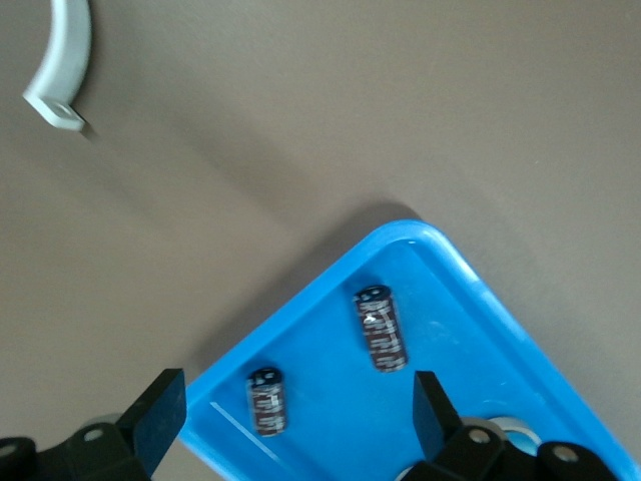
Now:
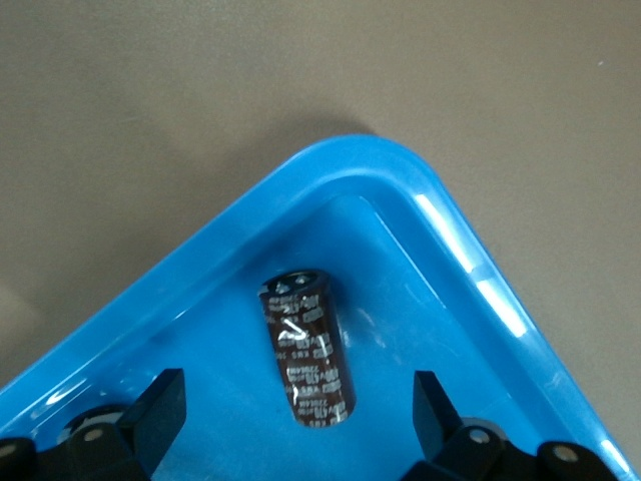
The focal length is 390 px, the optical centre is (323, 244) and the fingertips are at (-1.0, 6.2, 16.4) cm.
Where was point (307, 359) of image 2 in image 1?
[382, 334]
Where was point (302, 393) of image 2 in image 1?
[379, 353]
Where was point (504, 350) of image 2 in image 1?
[504, 340]
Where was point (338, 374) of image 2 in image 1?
[399, 342]
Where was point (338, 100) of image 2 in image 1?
[389, 193]
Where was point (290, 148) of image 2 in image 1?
[367, 227]
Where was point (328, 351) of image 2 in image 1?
[393, 329]
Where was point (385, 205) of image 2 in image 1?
[420, 250]
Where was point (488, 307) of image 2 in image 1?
[486, 308]
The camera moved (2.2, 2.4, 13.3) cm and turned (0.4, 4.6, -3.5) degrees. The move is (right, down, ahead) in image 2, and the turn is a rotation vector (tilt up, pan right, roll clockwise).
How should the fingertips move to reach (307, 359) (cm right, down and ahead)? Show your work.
Match in image 1: (382, 334)
Lens distortion: small
With the camera's turn undone = (382, 334) rotated by (-0.4, -4.6, 3.5) degrees = (345, 339)
Shift in x = 345 - 307 = 38 px
Pixels from centre = 345 - 323 = 22 px
Depth = (focal length · move right - pixels from centre · move ahead) / shift = (390 · 2.2 - 22 · 13.3) / 38 = (858 - 292.6) / 38 = 565.4 / 38 = 14.9 cm
Right of the camera = (x - centre x) · depth / focal length = (307 - 323) · 14.9 / 390 = -0.6 cm
Down from the camera = (y - centre y) · depth / focal length = (359 - 244) · 14.9 / 390 = 4.4 cm
From the fingertips = (right, down, depth) - fingertips = (-0.6, 4.4, 14.9) - (-1.0, 6.2, 16.4) = (0.4, -1.8, -1.5) cm
Would the fingertips close on that exact spot? no
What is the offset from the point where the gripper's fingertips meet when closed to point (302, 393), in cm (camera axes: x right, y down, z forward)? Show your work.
Match in image 1: (379, 353)
Lens distortion: small
With the camera's turn undone = (379, 353) rotated by (-0.4, -4.6, 3.5) degrees = (341, 357)
Shift in x = 341 - 302 = 39 px
Pixels from centre = 341 - 323 = 18 px
Depth = (focal length · move right - pixels from centre · move ahead) / shift = (390 · 2.2 - 18 · 13.3) / 39 = (858 - 239.4) / 39 = 618.6 / 39 = 15.9 cm
Right of the camera = (x - centre x) · depth / focal length = (302 - 323) · 15.9 / 390 = -0.9 cm
Down from the camera = (y - centre y) · depth / focal length = (393 - 244) · 15.9 / 390 = 6.1 cm
From the fingertips = (right, down, depth) - fingertips = (-0.9, 6.1, 15.9) - (-1.0, 6.2, 16.4) = (0.1, -0.1, -0.5) cm
Would the fingertips close on that exact spot? yes
